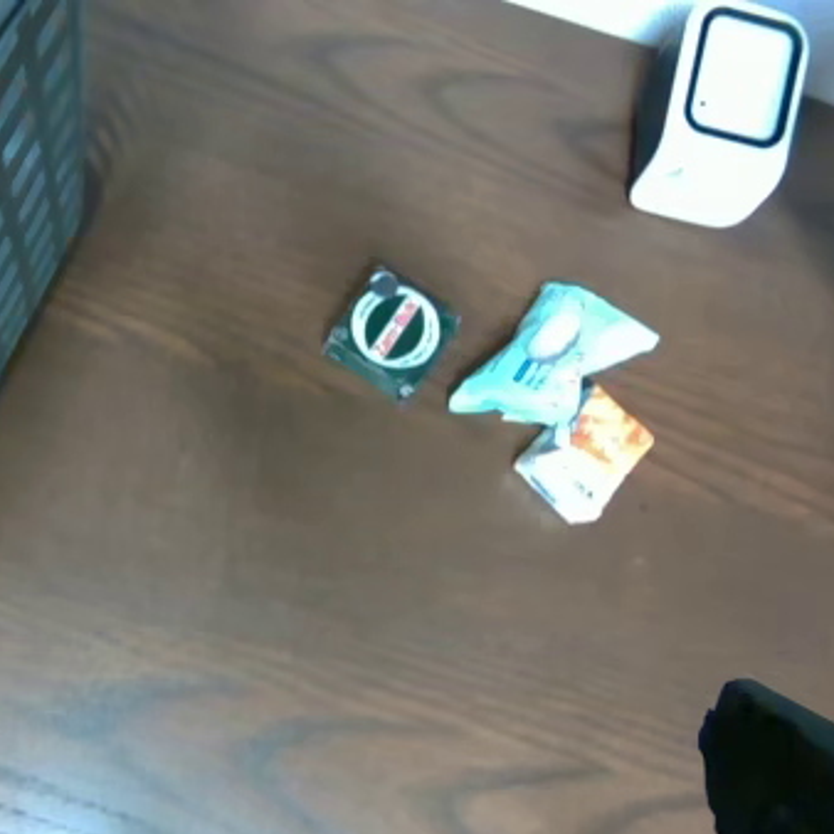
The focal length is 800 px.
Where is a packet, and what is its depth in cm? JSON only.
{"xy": [581, 334], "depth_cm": 49.4}
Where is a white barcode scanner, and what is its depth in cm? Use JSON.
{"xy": [724, 87], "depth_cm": 51.4}
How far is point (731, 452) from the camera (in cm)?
53.4
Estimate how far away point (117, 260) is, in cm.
50.5
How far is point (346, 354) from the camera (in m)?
0.494
